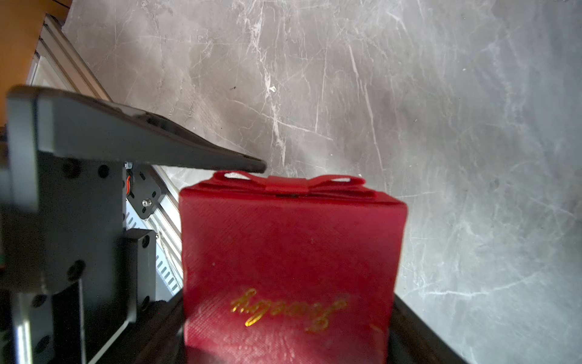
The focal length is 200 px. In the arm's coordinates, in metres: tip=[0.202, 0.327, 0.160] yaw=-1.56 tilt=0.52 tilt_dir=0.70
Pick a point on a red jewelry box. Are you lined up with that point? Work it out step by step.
Red jewelry box: at (292, 247)
Where the gripper would land: (286, 293)
Gap right in the image ≈ 0.010 m
Gap up in the image ≈ 0.030 m
Image right, in the arm's axes = (cos(yaw), sin(yaw)) = (cos(-1.56), sin(-1.56)) = (0.011, -1.000)
Image up, in the arm's axes = (-sin(yaw), cos(yaw)) = (1.000, 0.011)
Move = gap right * image right + gap up * image up = 0.010 * (0.011, -1.000) + 0.030 * (1.000, 0.011) = (0.030, -0.010) m
New position = tip + move = (0.202, 0.327) + (0.030, -0.010) = (0.232, 0.317) m
Length of the move = sqrt(0.030^2 + (-0.010)^2) = 0.032 m
Lined up (within 0.02 m)? 0.032 >= 0.02, so no
